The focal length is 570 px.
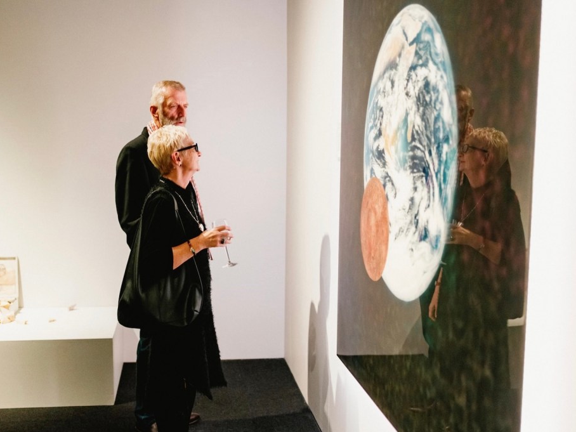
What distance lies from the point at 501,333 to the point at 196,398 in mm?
2599

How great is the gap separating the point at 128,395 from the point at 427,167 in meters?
2.59

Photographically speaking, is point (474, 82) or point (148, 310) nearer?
point (474, 82)

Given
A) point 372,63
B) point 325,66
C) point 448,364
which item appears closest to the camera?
point 448,364

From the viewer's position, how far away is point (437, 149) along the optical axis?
4.57 feet

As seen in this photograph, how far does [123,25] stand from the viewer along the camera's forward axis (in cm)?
368

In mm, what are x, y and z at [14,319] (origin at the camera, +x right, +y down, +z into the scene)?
(-1673, 632, 3468)

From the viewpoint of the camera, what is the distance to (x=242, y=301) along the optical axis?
3.98 meters

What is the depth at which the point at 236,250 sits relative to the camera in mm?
3922

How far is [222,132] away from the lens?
12.6ft

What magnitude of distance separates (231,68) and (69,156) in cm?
121

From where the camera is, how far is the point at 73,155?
12.2 ft

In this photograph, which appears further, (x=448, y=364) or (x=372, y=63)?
(x=372, y=63)

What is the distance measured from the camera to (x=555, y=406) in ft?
3.32

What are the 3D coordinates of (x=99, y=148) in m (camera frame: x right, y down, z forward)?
(-1.24, -0.45, 3.73)

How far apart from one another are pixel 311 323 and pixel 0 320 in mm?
1884

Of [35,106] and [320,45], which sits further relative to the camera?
[35,106]

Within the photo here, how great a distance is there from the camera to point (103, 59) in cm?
368

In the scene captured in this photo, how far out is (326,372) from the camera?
273 cm

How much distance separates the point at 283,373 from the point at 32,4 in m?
2.87

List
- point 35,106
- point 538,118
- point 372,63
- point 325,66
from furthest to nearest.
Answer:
point 35,106 → point 325,66 → point 372,63 → point 538,118

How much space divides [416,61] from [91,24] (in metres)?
2.79

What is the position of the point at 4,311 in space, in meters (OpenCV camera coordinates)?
(-1.74, 0.58, 3.47)
